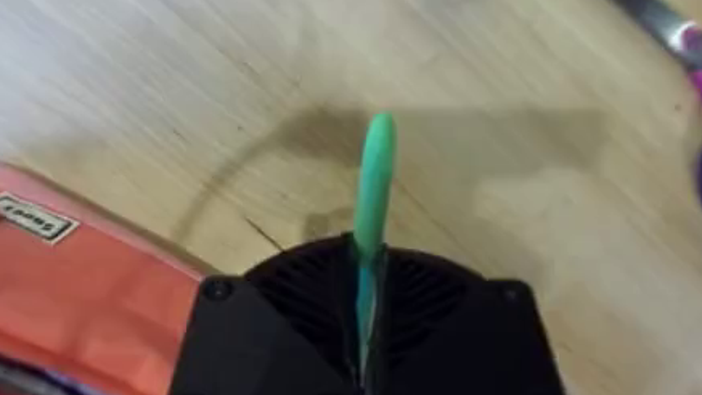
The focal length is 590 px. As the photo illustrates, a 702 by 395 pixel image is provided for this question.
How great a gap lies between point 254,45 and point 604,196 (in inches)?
7.92

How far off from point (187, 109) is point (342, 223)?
9.8cm

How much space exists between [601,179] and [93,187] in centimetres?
26.5

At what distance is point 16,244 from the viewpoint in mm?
241

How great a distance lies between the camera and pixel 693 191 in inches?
12.50

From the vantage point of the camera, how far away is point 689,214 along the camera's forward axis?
319 millimetres

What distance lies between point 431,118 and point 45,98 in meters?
0.19

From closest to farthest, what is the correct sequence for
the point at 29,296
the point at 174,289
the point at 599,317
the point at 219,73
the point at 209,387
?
the point at 209,387, the point at 29,296, the point at 174,289, the point at 219,73, the point at 599,317

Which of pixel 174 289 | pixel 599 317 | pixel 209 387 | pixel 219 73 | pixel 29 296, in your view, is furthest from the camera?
pixel 599 317

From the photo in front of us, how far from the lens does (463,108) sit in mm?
306

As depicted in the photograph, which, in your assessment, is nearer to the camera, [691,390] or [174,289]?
[174,289]

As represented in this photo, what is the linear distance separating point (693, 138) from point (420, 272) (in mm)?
224

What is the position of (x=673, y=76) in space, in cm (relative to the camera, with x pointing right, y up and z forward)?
(17.2, 6.5, 31.1)

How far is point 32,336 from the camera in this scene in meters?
0.21

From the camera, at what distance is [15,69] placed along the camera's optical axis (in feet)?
0.96

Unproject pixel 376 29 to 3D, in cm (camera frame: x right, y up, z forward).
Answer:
(1.3, 8.6, 30.0)

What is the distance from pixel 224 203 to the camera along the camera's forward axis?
0.997 feet

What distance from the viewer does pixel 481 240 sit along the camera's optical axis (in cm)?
31.3

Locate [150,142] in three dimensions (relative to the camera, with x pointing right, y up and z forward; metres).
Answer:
(-0.101, 0.028, 0.299)

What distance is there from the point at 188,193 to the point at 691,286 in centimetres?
27.7

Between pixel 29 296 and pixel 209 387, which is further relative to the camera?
pixel 29 296

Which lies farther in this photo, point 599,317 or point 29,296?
point 599,317

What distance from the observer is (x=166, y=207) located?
302 mm
